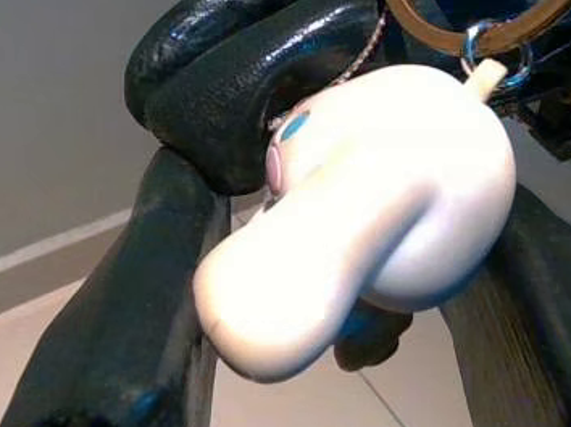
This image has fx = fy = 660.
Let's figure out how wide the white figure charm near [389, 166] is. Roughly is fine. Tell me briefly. In reality, the white figure charm near [389, 166] is 37 millimetres wide.
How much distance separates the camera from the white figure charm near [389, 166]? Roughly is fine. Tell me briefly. The range from the camera to the white figure charm near [389, 166] is 67 millimetres.
